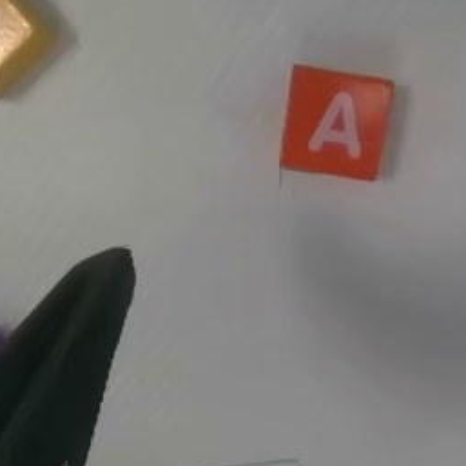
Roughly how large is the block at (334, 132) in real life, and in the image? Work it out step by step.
Actual span ≈ 2.9 cm
Endpoints: (329, 173), (344, 72)
Span in pixels = √((344 − 329)² + (173 − 72)²) = 102 px
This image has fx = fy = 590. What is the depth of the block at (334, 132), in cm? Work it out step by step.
Distance = focal length × actual span / span in pixels = 590 × 2.9 / 102 = 16.8 cm
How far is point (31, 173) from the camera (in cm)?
19.1
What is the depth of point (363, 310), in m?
0.21
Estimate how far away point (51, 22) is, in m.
0.18
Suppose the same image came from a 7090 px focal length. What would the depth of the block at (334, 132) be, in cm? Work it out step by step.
Distance = focal length × actual span / span in pixels = 7090 × 2.9 / 102 = 201.6 cm
